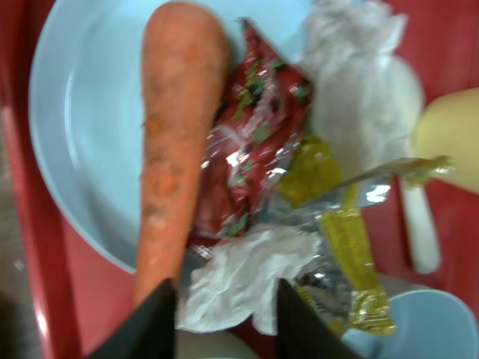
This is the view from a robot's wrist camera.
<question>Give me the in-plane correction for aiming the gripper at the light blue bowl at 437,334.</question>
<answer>Go 147 mm right and 123 mm down.</answer>
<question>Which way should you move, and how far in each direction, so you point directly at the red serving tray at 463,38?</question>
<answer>158 mm right and 64 mm up should do it.</answer>
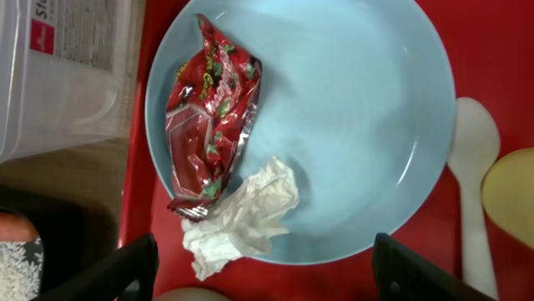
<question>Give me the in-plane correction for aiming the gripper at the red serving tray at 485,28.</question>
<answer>Go 139 mm right and 68 mm up.</answer>
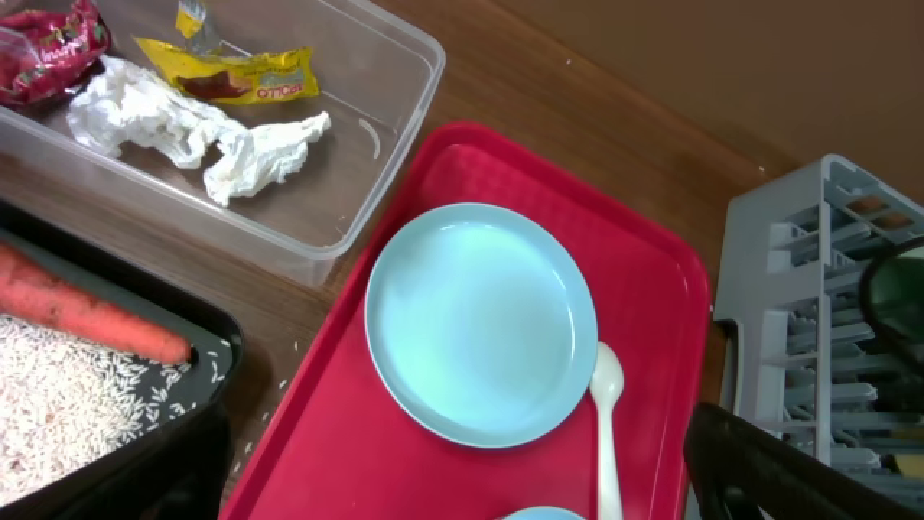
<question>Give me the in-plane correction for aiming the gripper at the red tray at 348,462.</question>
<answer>Go 74 mm left and 180 mm down.</answer>
